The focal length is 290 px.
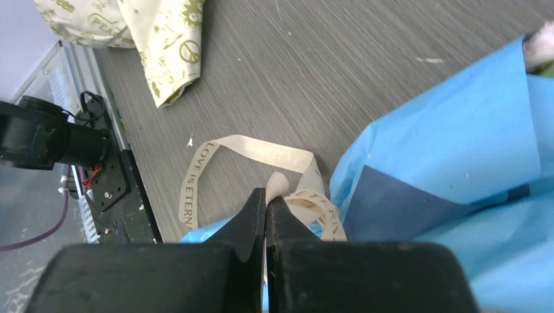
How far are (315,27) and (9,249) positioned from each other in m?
0.68

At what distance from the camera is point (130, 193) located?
0.42 m

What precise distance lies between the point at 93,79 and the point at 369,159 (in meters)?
0.52

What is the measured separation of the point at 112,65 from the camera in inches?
19.47

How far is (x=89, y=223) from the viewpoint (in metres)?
0.44

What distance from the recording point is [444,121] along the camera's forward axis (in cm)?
18.0

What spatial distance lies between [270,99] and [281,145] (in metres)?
0.06

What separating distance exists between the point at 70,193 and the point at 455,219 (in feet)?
1.81

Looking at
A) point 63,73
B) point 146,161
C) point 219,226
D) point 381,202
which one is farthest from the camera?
point 63,73

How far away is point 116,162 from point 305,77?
309 millimetres

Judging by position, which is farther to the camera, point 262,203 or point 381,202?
point 381,202

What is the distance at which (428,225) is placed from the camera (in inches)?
6.96

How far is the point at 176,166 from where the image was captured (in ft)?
1.28

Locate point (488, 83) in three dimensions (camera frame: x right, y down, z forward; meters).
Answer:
(0.125, -0.043, 0.172)

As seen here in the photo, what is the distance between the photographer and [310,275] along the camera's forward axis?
0.104 feet

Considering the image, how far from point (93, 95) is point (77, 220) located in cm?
20.8

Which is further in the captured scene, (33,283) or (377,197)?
(33,283)

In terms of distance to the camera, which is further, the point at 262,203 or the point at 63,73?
the point at 63,73

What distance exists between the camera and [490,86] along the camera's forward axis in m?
0.17

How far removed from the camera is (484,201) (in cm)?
17.1

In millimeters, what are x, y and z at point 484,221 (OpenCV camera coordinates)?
(123, 39, 171)

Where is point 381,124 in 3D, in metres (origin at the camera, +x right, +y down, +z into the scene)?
(0.079, -0.024, 0.221)

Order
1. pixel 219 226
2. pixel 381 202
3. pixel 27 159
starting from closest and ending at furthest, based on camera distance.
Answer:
pixel 381 202 < pixel 219 226 < pixel 27 159
